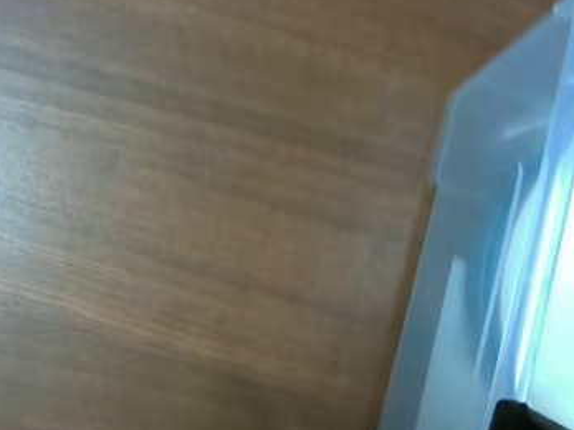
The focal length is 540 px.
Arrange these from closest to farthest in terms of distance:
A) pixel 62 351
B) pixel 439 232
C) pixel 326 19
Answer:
pixel 62 351 < pixel 439 232 < pixel 326 19

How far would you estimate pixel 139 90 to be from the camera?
31.8 centimetres

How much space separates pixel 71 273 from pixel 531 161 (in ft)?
0.791

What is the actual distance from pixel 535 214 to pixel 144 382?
8.64 inches

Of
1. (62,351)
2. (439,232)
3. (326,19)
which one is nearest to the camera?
(62,351)

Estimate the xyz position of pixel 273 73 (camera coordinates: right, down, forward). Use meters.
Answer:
(-0.009, -0.088, 0.338)

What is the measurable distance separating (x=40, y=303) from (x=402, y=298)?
0.218 m

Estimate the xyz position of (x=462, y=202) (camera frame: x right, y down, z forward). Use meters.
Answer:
(0.096, -0.007, 0.309)

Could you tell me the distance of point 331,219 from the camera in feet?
1.107

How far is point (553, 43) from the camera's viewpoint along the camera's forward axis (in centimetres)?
25.4

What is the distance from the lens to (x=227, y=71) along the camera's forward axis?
0.332 metres

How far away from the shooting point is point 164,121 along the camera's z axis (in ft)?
1.049

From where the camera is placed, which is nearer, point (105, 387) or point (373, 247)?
point (105, 387)

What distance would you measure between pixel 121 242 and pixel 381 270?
16.0 centimetres

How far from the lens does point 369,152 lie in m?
0.347

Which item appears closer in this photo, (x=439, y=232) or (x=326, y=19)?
(x=439, y=232)

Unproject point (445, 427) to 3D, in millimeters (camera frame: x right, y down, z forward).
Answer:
(98, 133, 340)

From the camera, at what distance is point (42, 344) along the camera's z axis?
0.953 ft

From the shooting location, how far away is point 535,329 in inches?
8.37

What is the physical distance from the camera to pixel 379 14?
35.9 centimetres

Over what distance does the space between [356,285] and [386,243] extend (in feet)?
0.106

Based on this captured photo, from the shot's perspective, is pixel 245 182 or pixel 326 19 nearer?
pixel 245 182

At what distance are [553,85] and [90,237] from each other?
0.244 m
